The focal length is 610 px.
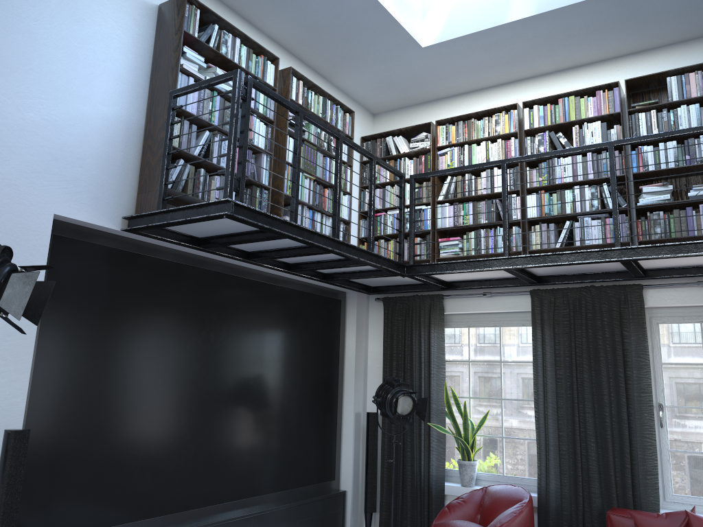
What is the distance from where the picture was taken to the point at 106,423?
388cm

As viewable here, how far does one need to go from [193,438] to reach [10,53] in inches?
112

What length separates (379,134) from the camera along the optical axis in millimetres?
6626

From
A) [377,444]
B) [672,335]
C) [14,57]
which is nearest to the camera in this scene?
[14,57]

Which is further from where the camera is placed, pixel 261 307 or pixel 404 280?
pixel 404 280

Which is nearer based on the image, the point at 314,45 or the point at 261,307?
the point at 261,307

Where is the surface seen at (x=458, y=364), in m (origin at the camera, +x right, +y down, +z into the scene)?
(1.06, 1.24, 6.02)

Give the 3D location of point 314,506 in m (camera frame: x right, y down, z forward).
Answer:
(-0.33, 2.41, 5.49)

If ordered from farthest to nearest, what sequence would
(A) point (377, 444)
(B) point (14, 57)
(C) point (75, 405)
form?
(A) point (377, 444) → (C) point (75, 405) → (B) point (14, 57)

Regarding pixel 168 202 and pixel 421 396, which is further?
pixel 421 396

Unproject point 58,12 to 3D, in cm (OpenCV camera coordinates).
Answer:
(-181, -140, 375)

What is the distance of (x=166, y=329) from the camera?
4.37 m

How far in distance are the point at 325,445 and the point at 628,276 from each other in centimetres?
316

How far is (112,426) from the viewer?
3921 millimetres

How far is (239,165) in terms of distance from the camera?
3.67m

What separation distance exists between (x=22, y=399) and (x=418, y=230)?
151 inches

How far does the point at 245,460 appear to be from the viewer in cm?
491

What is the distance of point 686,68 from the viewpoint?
507 centimetres

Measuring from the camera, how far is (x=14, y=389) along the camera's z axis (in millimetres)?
3307

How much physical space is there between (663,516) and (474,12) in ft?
13.9

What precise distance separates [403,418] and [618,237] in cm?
232

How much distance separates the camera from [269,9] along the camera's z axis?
5.10 m

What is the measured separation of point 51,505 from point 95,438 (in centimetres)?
43
